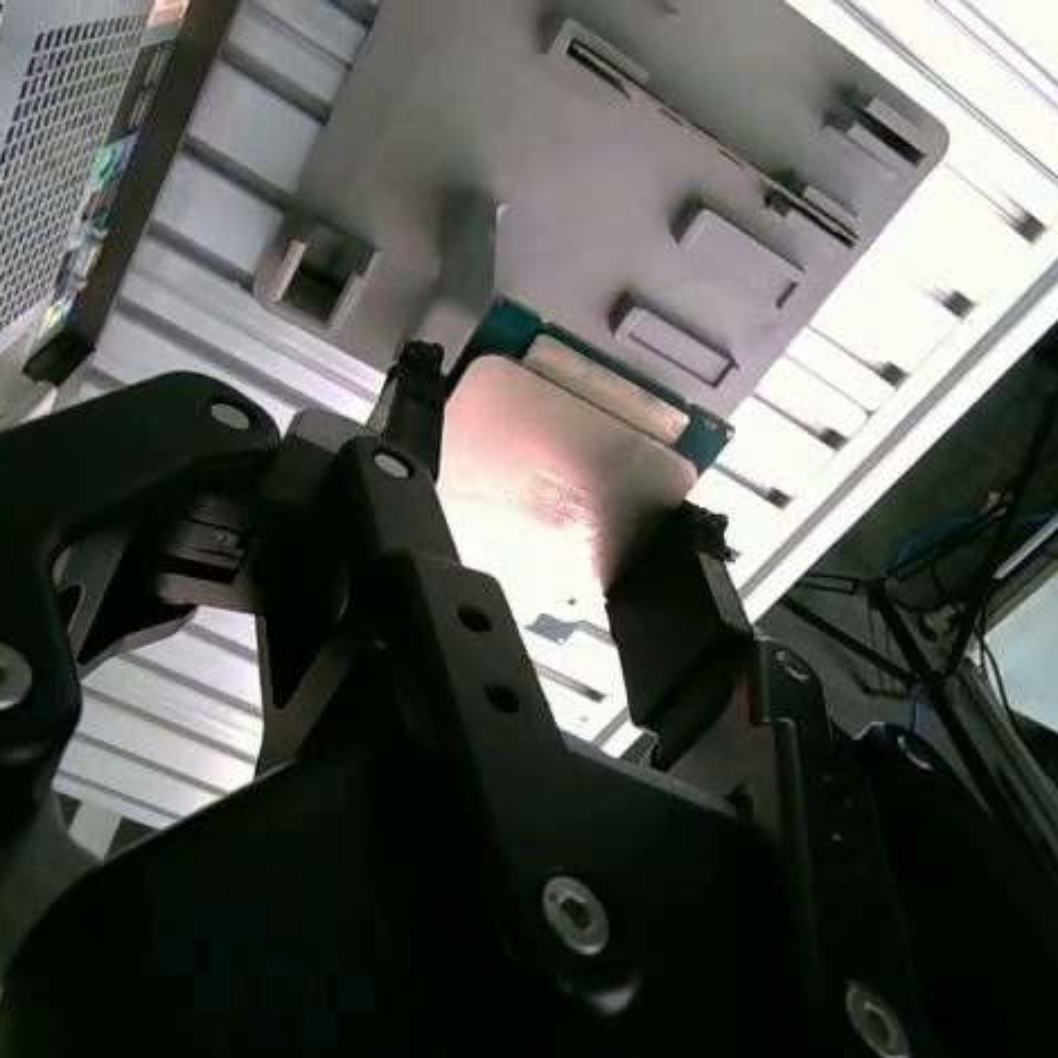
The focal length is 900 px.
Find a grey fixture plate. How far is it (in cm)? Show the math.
Position in the image: (461, 113)
Opposite edges: (315, 147), (883, 225)
Span in the image = √((883 − 315)² + (225 − 147)²) = 573 px
Physical span ≈ 23.5 cm
Depth = focal length × physical span / span in the image = 900 × 23.5 / 573 = 36.9 cm
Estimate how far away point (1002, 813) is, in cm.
111.9
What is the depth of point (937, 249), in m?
0.382
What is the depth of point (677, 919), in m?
0.072
